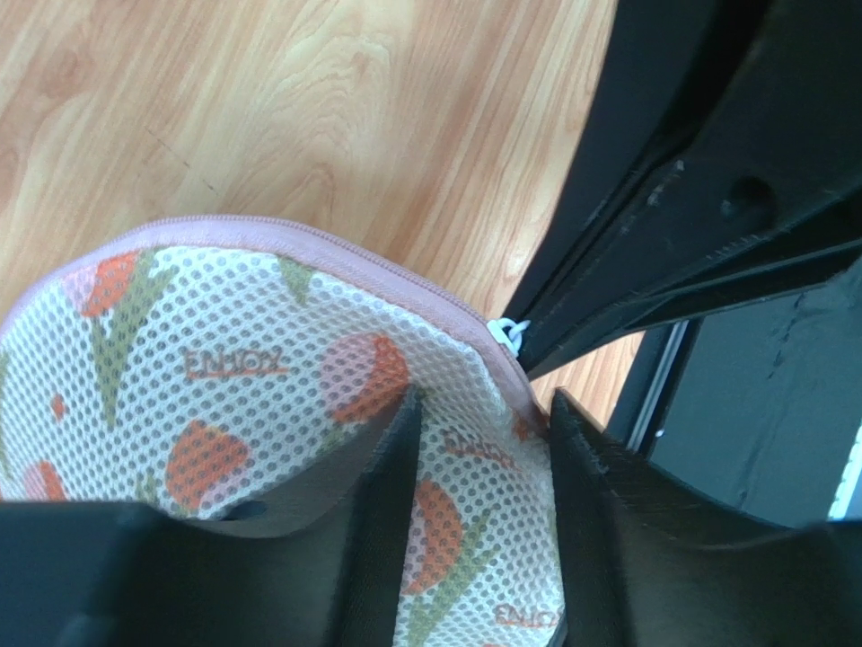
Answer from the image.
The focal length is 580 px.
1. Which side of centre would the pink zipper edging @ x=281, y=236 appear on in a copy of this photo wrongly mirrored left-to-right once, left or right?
right
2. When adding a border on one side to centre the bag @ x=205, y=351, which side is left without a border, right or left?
right
